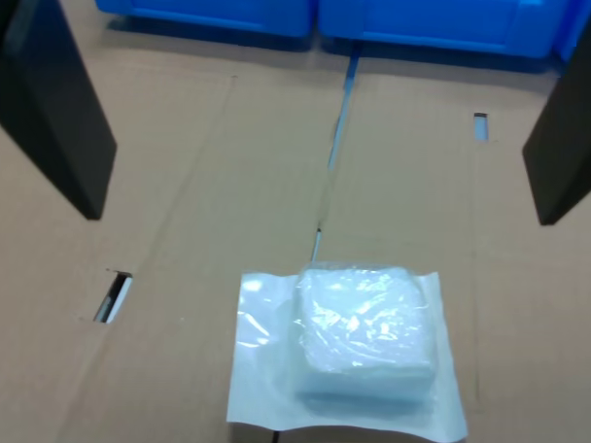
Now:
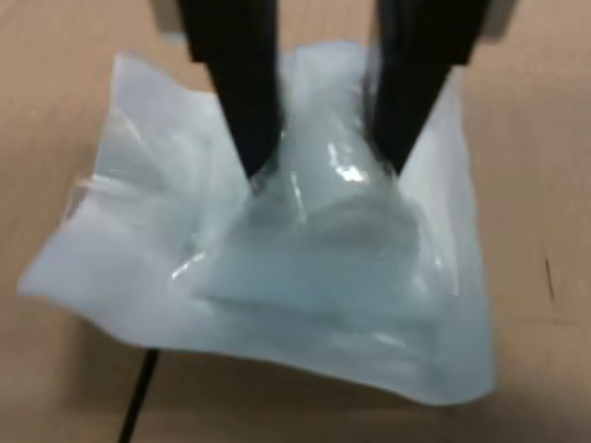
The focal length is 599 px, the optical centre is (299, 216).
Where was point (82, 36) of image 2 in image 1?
[225, 218]
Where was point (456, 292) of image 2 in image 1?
[426, 396]
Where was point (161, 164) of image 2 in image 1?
[281, 316]
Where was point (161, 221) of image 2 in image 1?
[283, 349]
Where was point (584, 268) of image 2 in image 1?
[494, 385]
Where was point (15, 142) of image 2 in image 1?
[199, 291]
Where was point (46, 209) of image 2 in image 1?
[220, 334]
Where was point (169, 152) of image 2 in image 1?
[285, 308]
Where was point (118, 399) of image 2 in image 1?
[267, 437]
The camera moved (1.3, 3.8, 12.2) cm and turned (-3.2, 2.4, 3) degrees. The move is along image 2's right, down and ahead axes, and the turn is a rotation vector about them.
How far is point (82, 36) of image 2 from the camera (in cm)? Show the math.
Match in image 1: (225, 218)
Lens distortion: small
Without the rotation = (225, 218) rotated by (3.2, -2.4, -3) degrees = (199, 189)
Disparity in y = 189 - 36 = 153 px
Pixels from centre = 189 - 216 = -27 px
Depth = (focal length * move down - pixels from centre * move ahead) / disparity = (599 * 3.8 - (-27) * 12.2) / 153 = (2276.2 - (-329.4)) / 153 = 2605.6 / 153 = 17.0 cm
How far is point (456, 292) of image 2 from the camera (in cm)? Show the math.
Match in image 1: (426, 396)
Lens distortion: small
Without the rotation = (426, 396) rotated by (3.2, -2.4, -3) degrees = (406, 353)
Disparity in y = 353 - 292 = 61 px
Pixels from centre = 353 - 216 = 137 px
Depth = (focal length * move down - pixels from centre * move ahead) / disparity = (599 * 3.8 - 137 * 12.2) / 61 = (2276.2 - 1671.4) / 61 = 604.8 / 61 = 9.9 cm
